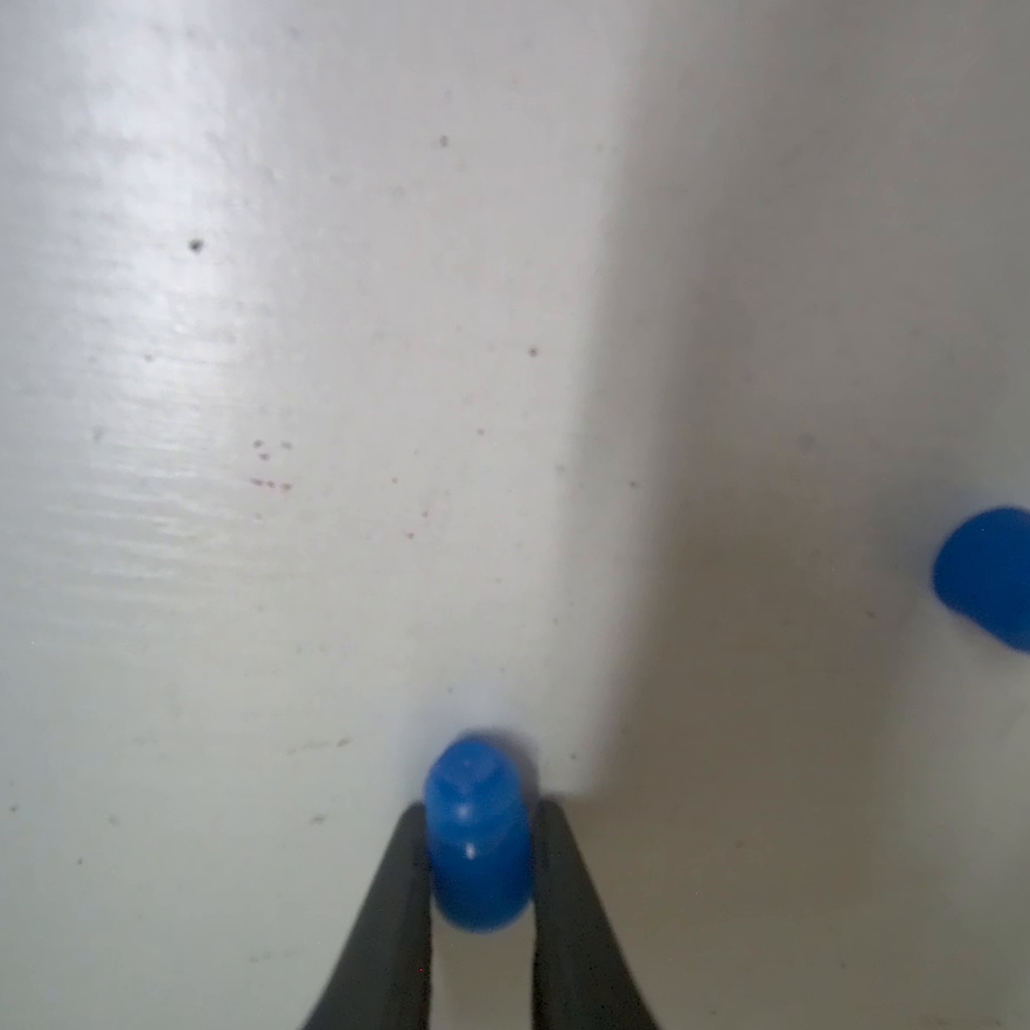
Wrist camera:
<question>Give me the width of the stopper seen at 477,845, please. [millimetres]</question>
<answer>I'd say 15 millimetres.</answer>
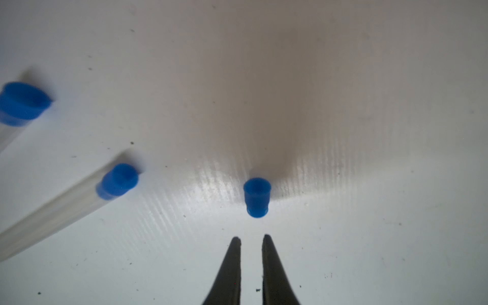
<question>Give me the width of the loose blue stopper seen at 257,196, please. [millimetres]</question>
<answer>I'd say 17 millimetres.</answer>
